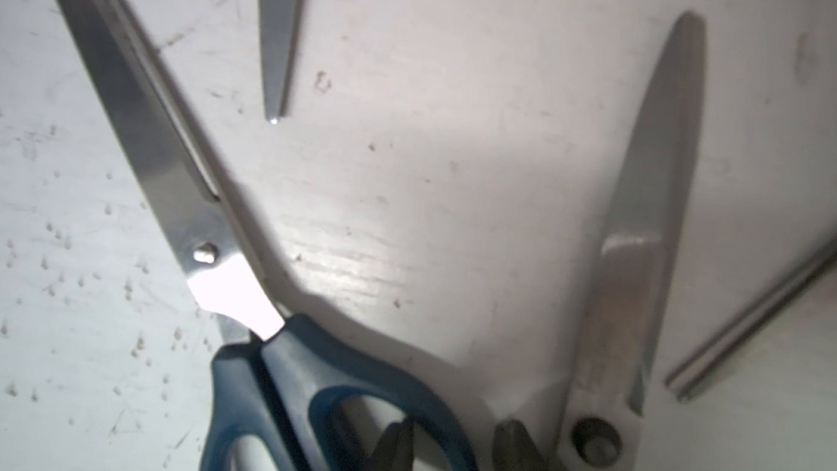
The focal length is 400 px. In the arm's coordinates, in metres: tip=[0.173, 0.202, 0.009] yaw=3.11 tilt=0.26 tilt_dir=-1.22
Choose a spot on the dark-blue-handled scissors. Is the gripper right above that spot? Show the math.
Dark-blue-handled scissors: at (272, 366)
Spot straight below the gripper: (448, 444)
Error right in the image ≈ -0.039 m
Error up in the image ≈ 0.020 m
Image right, in the arm's axes = (cos(yaw), sin(yaw)) = (cos(3.11), sin(3.11)) = (-1.000, 0.032)
Image up, in the arm's axes = (-sin(yaw), cos(yaw)) = (-0.032, -1.000)
Move = error right * image right + error up * image up = -0.039 * (-1.000, 0.032) + 0.020 * (-0.032, -1.000) = (0.038, -0.021) m
Goal = tip + move = (0.173, 0.202) + (0.038, -0.021) = (0.211, 0.181) m
Distance to move = sqrt(0.038^2 + (-0.021)^2) = 0.043 m
Lined up (within 0.02 m)? 0.043 >= 0.02, so no
